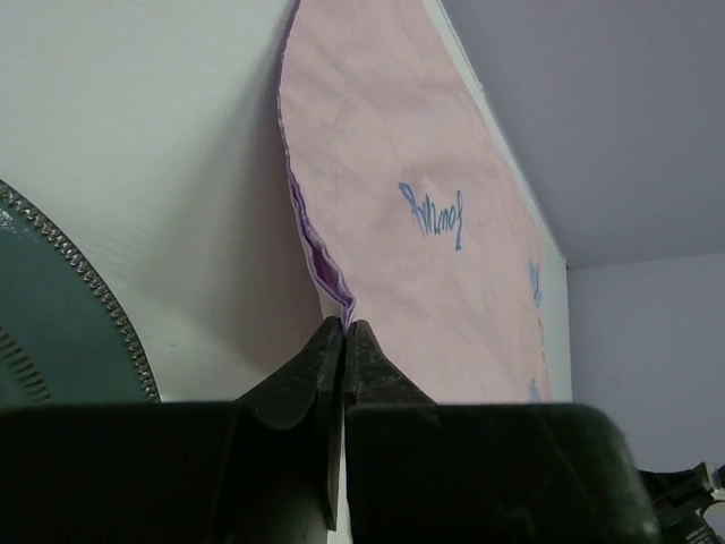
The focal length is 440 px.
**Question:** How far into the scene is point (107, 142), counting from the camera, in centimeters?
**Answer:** 15.7 cm.

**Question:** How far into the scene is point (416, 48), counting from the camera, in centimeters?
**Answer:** 40.2 cm.

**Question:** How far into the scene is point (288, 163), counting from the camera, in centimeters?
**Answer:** 22.9 cm.

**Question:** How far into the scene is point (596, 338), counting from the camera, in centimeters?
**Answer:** 91.1 cm.

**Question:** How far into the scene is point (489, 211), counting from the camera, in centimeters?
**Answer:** 50.3 cm.

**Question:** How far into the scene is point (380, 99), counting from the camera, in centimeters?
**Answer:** 32.8 cm.

